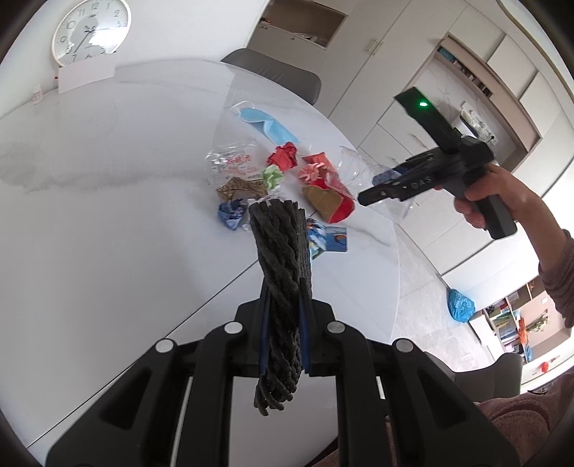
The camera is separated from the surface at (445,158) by 0.17 m.
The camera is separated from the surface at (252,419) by 0.17 m.
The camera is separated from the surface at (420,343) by 1.35 m.
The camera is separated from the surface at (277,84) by 0.77 m.
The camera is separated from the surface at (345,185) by 0.34 m.
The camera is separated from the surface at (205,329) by 0.21 m.
